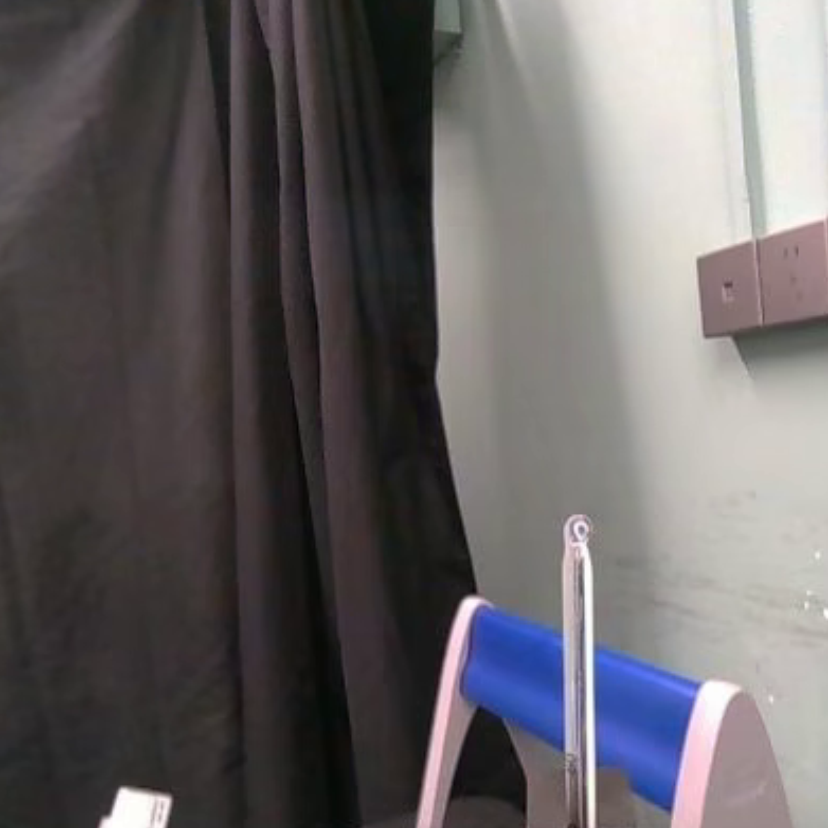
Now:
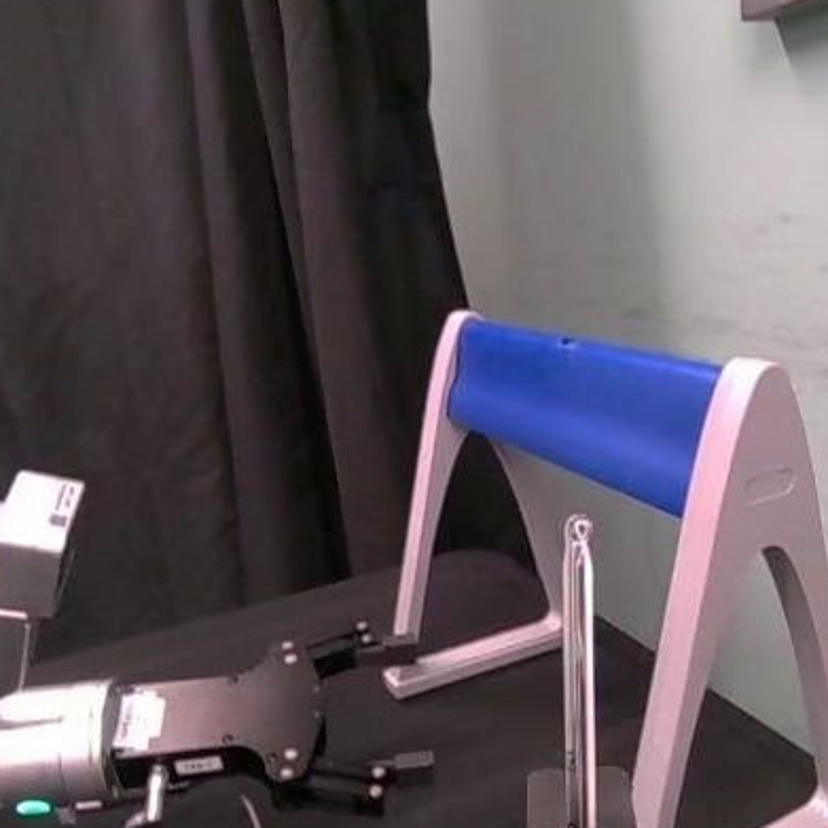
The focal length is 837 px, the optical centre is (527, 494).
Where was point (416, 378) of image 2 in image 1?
[420, 622]
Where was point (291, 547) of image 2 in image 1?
[293, 787]
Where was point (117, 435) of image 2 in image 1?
[131, 673]
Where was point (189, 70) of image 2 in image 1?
[230, 355]
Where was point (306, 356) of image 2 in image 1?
[318, 602]
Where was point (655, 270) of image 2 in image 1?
[639, 526]
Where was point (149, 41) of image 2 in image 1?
[196, 331]
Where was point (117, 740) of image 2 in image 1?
out of view
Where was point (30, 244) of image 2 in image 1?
[71, 499]
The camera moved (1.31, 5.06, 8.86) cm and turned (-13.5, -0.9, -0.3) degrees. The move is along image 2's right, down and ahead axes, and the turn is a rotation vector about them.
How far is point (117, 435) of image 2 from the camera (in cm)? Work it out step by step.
Match in image 1: (131, 673)
Lens distortion: small
Without the rotation = (131, 673) rotated by (13.5, 0.9, 0.3) degrees = (155, 471)
Shift in x = 155 − 117 = 38 px
Pixels from centre = 155 − 527 = -372 px
Depth = (focal length × move right − pixels from centre × move ahead) ÷ shift = (837 × 1.31 − (-372) × 8.86) ÷ 38 = (1096.47 − (-3295.92)) ÷ 38 = 4392.39 ÷ 38 = 115.6 cm
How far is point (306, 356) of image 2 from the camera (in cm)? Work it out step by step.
Match in image 1: (318, 602)
Lens distortion: small
Without the rotation = (318, 602) rotated by (13.5, 0.9, 0.3) degrees = (332, 403)
Shift in y = 403 − 356 = 47 px
Pixels from centre = 403 − 494 = -91 px
Depth = (focal length × move down − pixels from centre × move ahead) ÷ shift = (837 × 5.06 − (-91) × 8.86) ÷ 47 = (4235.22 − (-806.26)) ÷ 47 = 5041.48 ÷ 47 = 107.3 cm
